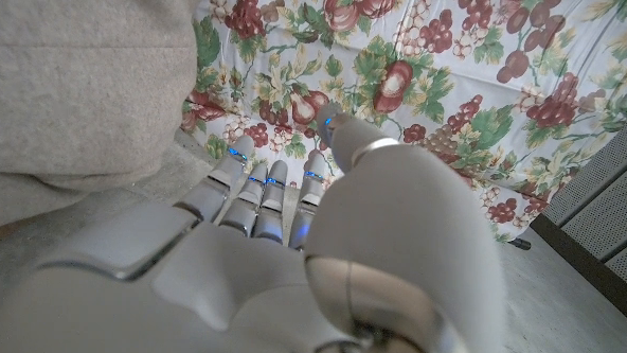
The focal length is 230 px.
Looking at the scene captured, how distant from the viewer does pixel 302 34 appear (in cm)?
45.8

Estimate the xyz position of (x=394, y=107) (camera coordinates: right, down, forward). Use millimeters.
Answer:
(167, -132, 497)

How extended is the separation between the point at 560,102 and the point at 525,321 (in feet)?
1.592

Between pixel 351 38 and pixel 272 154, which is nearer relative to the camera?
pixel 351 38

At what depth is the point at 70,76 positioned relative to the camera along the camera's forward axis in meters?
0.176

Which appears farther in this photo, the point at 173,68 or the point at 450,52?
the point at 450,52

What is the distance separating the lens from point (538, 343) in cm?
55.4

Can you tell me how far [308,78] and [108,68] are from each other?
1.173ft

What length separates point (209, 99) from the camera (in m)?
0.548

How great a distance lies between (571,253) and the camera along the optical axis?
1.047 meters

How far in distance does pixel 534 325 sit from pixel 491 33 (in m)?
0.640

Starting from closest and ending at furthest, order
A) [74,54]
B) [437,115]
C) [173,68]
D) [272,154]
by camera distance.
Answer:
1. [74,54]
2. [173,68]
3. [437,115]
4. [272,154]

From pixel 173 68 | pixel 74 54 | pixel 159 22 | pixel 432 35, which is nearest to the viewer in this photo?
pixel 74 54

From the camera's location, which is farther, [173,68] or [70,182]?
[173,68]

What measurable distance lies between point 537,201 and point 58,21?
0.807 meters

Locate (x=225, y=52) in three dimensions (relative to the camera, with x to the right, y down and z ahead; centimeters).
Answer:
(-19.1, -24.6, 49.8)

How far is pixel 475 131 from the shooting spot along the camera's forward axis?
49.2 cm

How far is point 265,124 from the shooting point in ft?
1.799

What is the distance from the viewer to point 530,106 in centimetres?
46.5

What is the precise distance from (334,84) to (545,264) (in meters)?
1.075

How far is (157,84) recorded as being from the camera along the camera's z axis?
25.8 cm

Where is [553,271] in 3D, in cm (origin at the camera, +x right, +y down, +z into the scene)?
(88.7, 32.7, 90.7)

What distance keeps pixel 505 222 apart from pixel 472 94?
1.039ft
